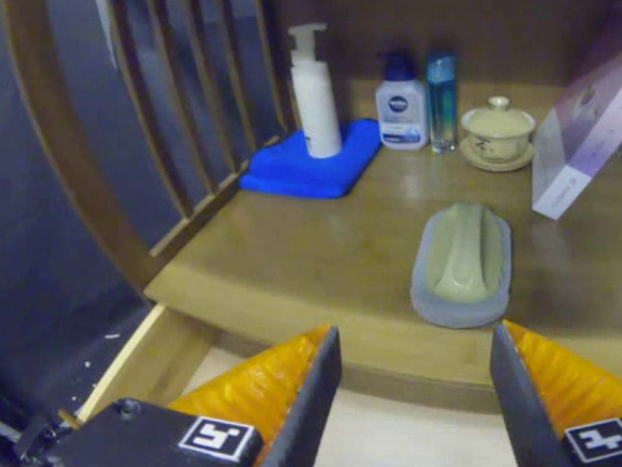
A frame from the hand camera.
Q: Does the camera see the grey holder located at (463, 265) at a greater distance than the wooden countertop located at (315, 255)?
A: Nope.
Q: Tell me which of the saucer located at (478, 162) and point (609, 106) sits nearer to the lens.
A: Point (609, 106) is closer.
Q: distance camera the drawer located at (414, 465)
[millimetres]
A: Approximately 279 millimetres.
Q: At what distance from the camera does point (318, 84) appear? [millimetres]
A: 407 millimetres, roughly.
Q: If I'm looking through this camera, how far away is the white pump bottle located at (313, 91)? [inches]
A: About 16.2 inches.
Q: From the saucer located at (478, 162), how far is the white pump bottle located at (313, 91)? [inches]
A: Roughly 8.0 inches.
